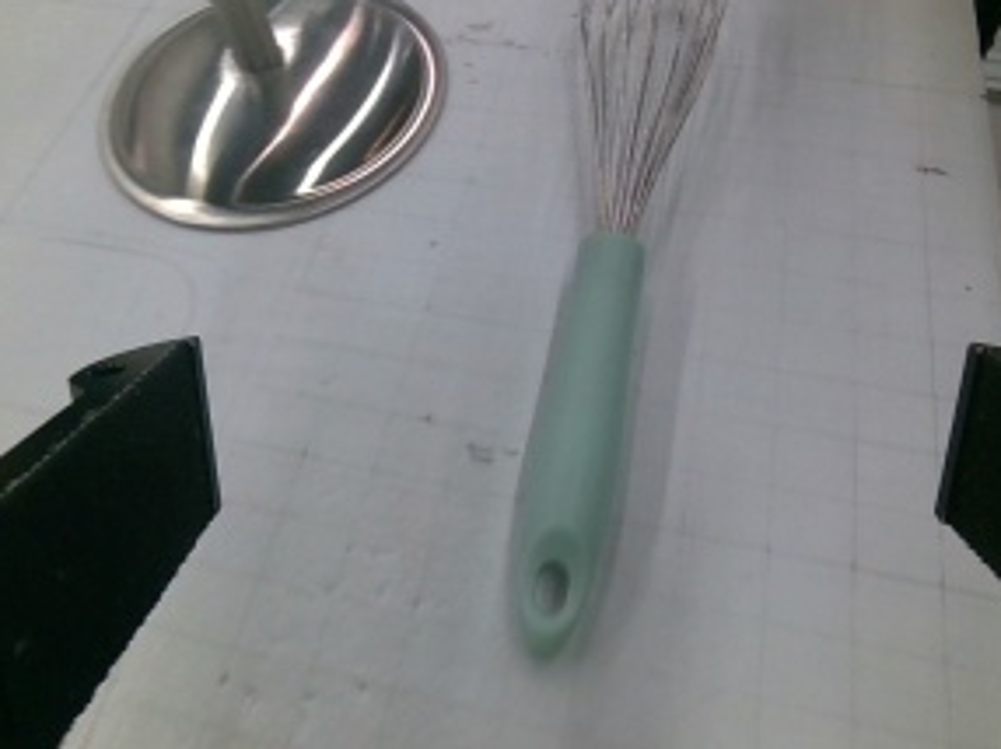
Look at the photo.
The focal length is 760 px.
Query: With only the camera's flash as light, would the whisk receive less flash light than the pale teal handle?
Result: Yes.
Query: Suppose another picture is butted against this photo's right edge. Is the whisk nearer that shared border than the opposite edge?
Result: Yes.
Query: Is a leftward sweep from the image centre the one that risks meeting the whisk?
Result: No.
